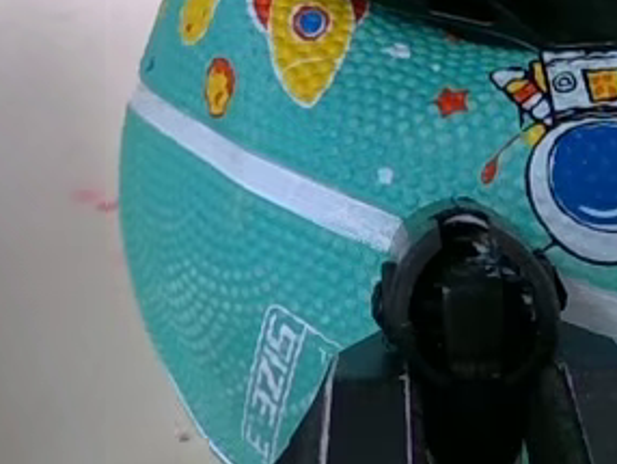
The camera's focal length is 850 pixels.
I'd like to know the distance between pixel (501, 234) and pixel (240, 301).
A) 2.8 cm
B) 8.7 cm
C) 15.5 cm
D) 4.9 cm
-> D) 4.9 cm
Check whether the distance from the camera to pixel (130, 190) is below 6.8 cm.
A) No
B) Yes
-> A) No
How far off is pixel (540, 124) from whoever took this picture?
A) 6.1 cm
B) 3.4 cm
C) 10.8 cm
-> C) 10.8 cm
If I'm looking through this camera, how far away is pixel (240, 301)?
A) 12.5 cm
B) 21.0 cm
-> A) 12.5 cm
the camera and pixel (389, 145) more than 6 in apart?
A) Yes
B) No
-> B) No
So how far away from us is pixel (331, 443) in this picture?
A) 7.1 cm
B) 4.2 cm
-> A) 7.1 cm
